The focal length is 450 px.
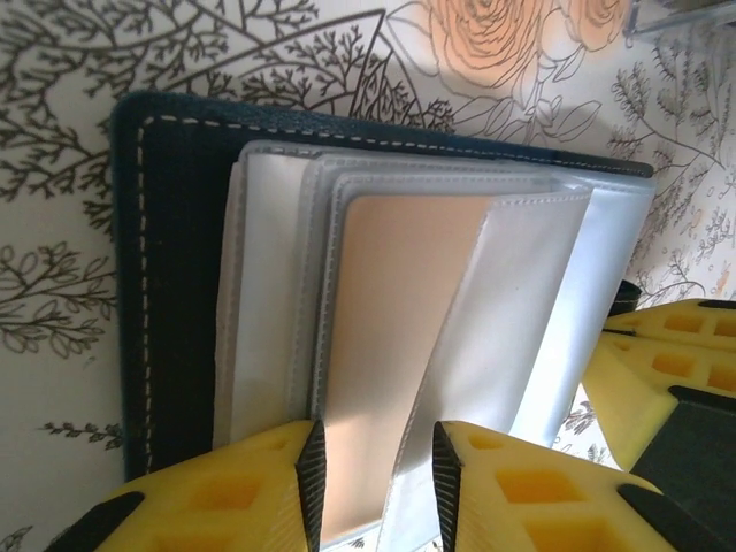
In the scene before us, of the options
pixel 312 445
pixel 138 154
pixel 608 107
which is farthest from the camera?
pixel 608 107

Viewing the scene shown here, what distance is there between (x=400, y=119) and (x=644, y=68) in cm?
9.6

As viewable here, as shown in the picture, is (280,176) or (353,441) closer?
(280,176)

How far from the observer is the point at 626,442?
130 mm

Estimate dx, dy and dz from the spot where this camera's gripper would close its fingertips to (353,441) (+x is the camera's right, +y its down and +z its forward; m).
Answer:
(-0.006, 0.000, 0.001)

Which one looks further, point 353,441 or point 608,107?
point 608,107

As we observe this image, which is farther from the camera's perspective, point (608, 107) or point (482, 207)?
point (608, 107)

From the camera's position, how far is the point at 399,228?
0.079 metres

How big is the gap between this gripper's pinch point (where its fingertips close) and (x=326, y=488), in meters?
0.017

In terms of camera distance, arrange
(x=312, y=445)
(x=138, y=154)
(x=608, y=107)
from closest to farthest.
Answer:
1. (x=138, y=154)
2. (x=312, y=445)
3. (x=608, y=107)

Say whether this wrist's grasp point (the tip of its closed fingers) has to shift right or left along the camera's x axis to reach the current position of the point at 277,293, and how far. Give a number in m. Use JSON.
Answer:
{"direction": "left", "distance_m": 0.017}

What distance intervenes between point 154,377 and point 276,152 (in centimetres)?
4.1

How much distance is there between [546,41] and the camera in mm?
105

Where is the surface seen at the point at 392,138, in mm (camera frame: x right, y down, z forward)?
(4, -26, 85)

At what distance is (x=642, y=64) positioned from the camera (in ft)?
0.437

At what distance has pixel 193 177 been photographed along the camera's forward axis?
0.210ft

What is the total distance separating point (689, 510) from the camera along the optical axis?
125mm

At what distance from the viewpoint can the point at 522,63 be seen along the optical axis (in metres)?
0.103

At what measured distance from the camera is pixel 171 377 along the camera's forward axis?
7.3 centimetres

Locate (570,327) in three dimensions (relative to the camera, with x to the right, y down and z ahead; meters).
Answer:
(0.061, 0.015, 0.137)

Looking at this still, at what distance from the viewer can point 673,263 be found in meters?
0.207

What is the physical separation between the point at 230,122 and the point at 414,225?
0.115ft

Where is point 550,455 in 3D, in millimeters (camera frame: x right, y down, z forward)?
(29, 29, 73)

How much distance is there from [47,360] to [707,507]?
158mm

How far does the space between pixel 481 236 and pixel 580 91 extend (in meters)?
0.060

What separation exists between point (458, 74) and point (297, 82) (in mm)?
37

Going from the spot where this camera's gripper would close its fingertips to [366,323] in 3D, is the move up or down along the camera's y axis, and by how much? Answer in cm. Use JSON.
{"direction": "up", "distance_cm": 2.6}
